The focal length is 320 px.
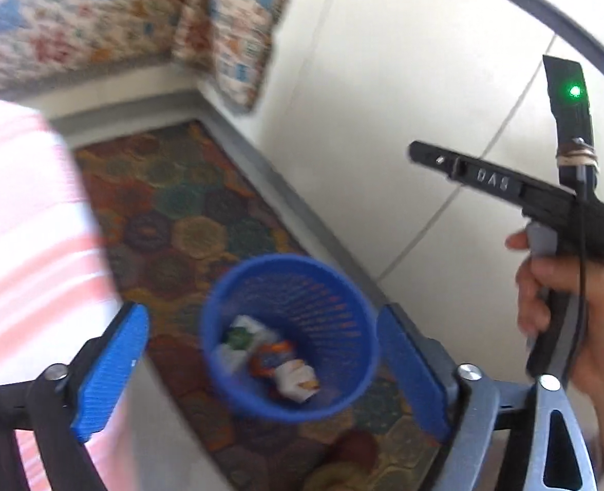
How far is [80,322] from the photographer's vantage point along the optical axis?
151 mm

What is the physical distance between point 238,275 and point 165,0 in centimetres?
81.3

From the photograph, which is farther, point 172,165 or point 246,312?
point 172,165

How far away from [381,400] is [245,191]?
680 millimetres

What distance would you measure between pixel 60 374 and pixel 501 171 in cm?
22.5

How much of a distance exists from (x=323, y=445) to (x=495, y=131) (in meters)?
0.640

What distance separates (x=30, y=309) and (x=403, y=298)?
662mm

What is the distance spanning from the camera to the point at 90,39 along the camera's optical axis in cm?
58.5

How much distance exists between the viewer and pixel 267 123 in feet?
2.632

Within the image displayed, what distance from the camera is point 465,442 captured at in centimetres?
5.2

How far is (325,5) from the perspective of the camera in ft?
1.710

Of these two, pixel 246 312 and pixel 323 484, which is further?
pixel 246 312

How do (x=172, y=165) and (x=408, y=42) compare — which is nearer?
(x=408, y=42)

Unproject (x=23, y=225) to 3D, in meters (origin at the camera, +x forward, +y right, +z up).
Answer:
(0.163, -0.199, 0.010)

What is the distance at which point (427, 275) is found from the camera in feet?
1.978

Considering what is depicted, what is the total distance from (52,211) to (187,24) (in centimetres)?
80.8

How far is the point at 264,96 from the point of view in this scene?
770mm

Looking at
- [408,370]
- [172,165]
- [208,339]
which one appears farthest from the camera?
[172,165]

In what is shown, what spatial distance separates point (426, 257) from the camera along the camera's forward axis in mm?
593

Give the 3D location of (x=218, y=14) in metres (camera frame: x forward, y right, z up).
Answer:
(0.648, -0.202, 0.604)

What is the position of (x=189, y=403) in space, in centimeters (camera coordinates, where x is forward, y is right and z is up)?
(52.4, -20.4, -30.7)

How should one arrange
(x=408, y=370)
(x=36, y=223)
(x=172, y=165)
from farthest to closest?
(x=172, y=165) → (x=36, y=223) → (x=408, y=370)

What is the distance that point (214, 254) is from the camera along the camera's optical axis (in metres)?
0.750
